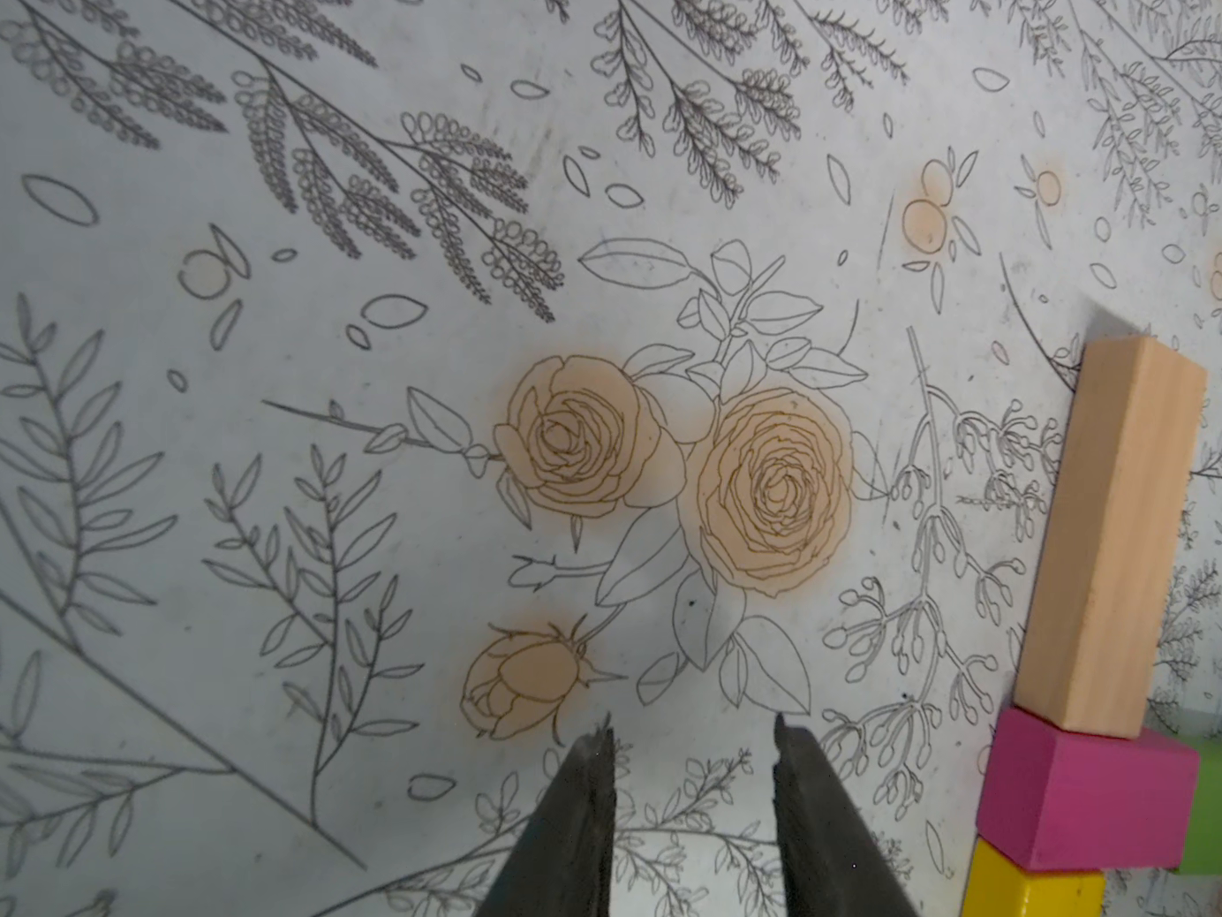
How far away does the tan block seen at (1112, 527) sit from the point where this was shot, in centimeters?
Somewhere near 14 cm.
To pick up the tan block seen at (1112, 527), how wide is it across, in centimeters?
I'd estimate 3 cm.
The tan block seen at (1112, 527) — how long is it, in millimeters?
86 mm.
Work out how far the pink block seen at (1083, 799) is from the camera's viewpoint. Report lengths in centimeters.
14 cm, roughly.
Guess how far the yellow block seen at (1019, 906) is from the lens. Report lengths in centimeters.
Estimated at 13 cm.
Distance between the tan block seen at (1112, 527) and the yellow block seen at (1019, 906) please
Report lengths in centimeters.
About 8 cm.
